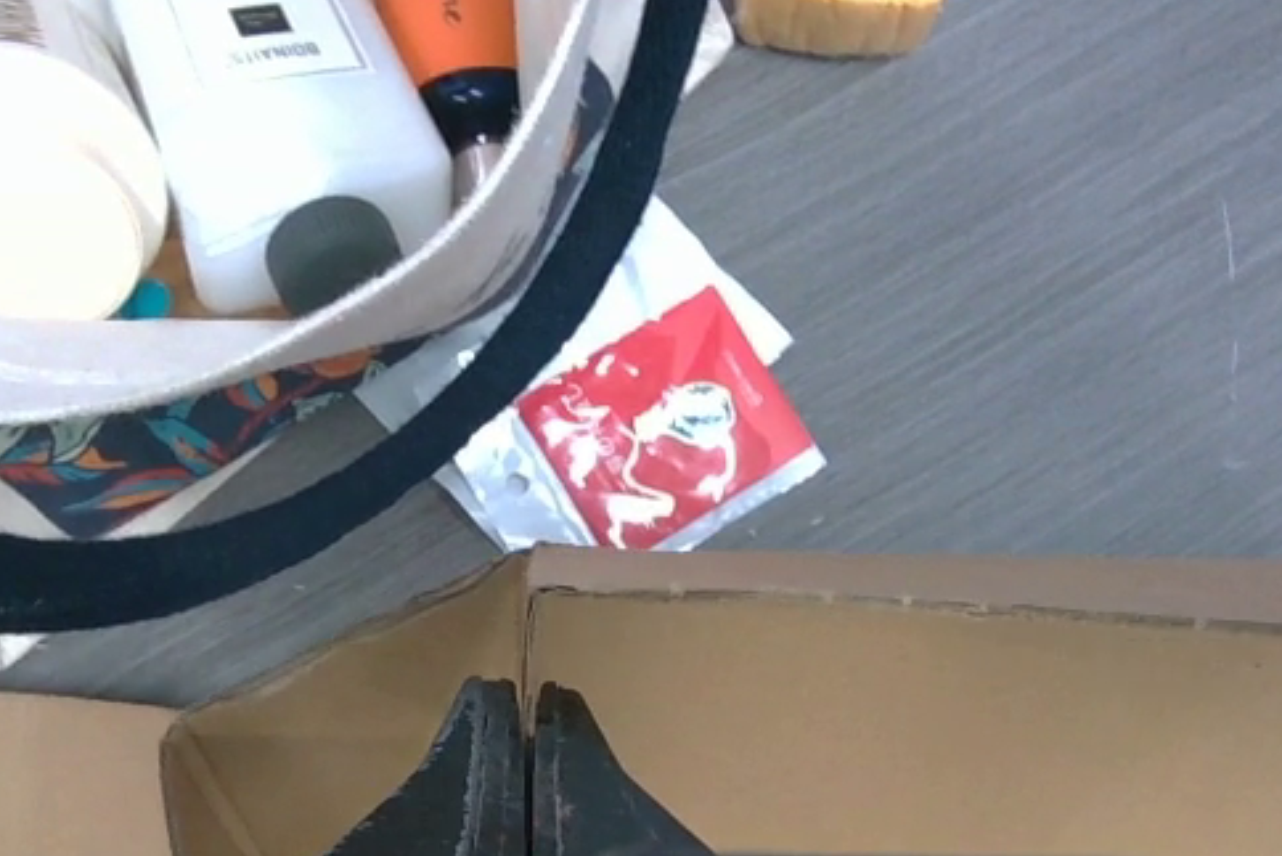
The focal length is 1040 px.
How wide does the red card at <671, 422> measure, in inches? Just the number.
3.1
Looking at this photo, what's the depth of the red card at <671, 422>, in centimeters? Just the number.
34.5
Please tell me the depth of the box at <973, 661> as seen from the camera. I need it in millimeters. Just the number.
195
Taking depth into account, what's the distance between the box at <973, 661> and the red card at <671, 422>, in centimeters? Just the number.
16.9
